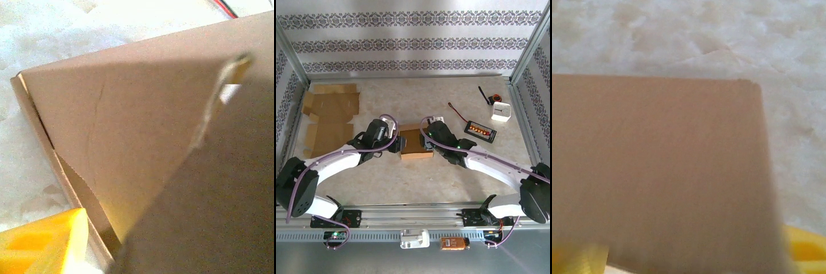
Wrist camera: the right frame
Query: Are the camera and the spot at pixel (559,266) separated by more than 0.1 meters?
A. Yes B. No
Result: B
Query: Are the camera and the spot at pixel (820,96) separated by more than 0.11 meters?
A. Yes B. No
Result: A
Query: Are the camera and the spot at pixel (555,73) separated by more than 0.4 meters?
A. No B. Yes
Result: A
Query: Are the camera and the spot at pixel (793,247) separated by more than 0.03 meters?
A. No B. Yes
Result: B
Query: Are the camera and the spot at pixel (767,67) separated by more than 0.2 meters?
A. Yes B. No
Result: A
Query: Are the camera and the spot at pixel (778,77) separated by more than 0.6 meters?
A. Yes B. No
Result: B
